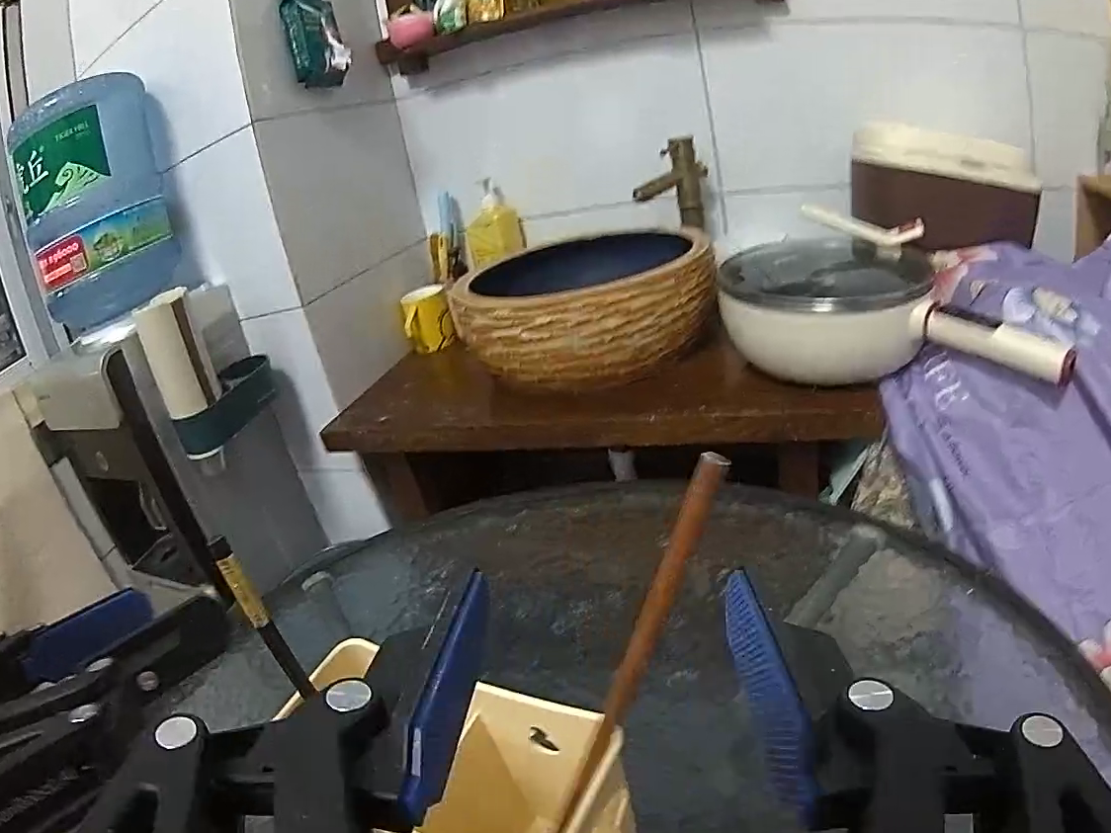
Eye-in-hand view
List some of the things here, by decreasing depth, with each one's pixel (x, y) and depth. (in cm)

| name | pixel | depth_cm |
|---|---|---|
| yellow soap bottle | [495, 233] | 107.3 |
| yellow mug | [427, 318] | 106.4 |
| brass faucet | [687, 173] | 92.5 |
| white pot with lid | [858, 308] | 61.4 |

